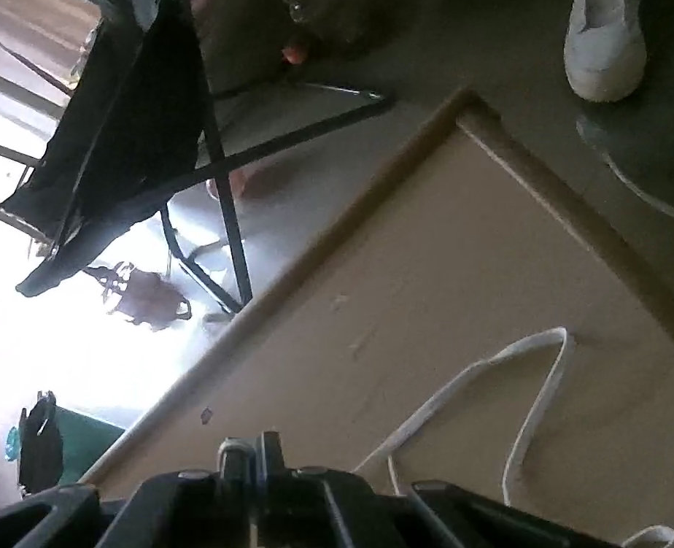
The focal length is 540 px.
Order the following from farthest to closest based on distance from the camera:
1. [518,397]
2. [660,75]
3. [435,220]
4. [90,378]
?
[90,378]
[660,75]
[435,220]
[518,397]

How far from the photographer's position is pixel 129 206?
825 millimetres

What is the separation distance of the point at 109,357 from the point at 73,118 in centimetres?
76.9

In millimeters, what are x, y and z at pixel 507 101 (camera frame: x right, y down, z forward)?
(299, -296, 872)

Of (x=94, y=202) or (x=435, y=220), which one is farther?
(x=94, y=202)

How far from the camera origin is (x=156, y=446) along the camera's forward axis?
0.399 metres

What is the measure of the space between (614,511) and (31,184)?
4.201 feet

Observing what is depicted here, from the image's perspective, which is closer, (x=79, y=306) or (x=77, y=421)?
(x=77, y=421)

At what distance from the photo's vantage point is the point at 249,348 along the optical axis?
368mm

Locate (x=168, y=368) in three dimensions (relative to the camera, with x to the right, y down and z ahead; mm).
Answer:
(-422, 235, 1304)

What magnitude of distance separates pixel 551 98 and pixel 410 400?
2.358 ft

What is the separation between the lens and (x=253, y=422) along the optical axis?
0.338 meters

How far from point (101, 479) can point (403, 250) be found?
0.342 meters

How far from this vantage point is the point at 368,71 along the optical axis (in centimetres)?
117.1

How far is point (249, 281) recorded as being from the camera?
1159 mm

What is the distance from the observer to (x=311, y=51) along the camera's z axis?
1.324 metres

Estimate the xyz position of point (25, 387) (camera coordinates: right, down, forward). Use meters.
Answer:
(-1.290, 0.464, 1.962)

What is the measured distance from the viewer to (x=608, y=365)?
0.210 m

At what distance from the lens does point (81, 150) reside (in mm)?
1108

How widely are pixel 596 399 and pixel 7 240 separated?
330.8 centimetres

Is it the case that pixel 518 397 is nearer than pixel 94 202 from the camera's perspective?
Yes

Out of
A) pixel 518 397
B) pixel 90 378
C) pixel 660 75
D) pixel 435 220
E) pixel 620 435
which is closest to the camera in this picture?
pixel 620 435

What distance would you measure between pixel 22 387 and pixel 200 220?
50.88 inches
